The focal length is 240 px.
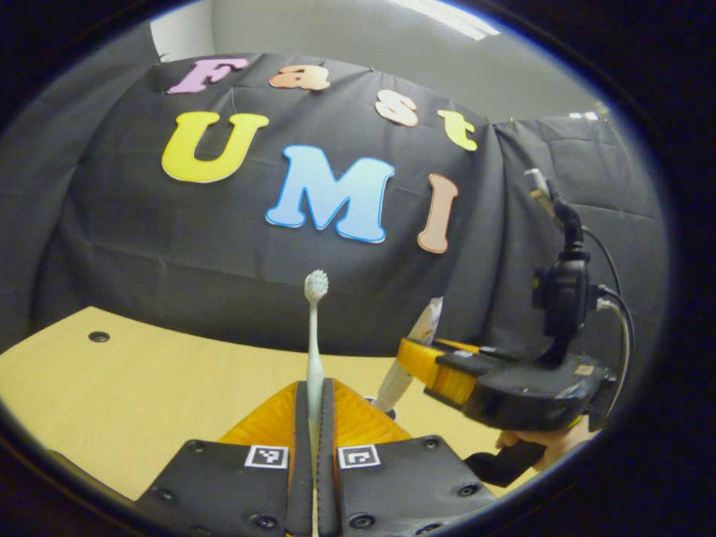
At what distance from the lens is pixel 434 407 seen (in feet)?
1.559

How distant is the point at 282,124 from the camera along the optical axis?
712mm

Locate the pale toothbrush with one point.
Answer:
[314, 335]

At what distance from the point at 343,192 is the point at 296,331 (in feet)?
1.908

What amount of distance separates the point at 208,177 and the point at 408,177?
0.747 metres

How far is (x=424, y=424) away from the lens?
1.295 feet

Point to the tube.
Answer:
(396, 384)

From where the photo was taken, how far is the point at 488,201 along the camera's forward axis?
3.411 feet

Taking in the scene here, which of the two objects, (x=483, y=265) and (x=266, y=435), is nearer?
(x=266, y=435)

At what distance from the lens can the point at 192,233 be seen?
0.643m

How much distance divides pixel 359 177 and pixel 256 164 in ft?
1.207

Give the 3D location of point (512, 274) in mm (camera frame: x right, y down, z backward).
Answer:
(752, 25, -982)

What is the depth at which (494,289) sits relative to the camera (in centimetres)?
105.9

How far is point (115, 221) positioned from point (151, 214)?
18.1 centimetres

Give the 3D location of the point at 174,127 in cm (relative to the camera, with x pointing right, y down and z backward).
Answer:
(-66.6, -64.7, -55.9)

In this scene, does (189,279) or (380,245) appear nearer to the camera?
(189,279)

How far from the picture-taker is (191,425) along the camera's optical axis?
0.219 m

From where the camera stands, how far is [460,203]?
97.9 centimetres

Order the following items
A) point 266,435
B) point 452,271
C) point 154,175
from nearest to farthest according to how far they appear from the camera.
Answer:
point 266,435
point 154,175
point 452,271
